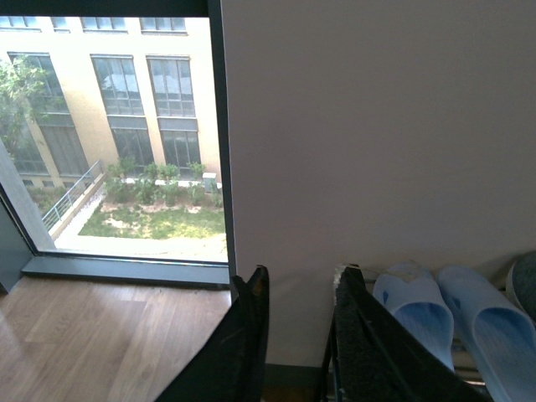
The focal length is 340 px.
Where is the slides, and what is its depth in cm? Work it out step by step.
Location: (476, 306)
Edges: (465, 347), (526, 314)
Apparent span = √((526 − 465)² + (347 − 314)²) = 69 px
Actual span ≈ 9.2 cm
Depth = focal length × actual span ÷ apparent span = 340 × 9.2 ÷ 69 = 45.3 cm
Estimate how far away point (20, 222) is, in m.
1.167
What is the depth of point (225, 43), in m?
0.374
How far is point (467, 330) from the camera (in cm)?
45.9
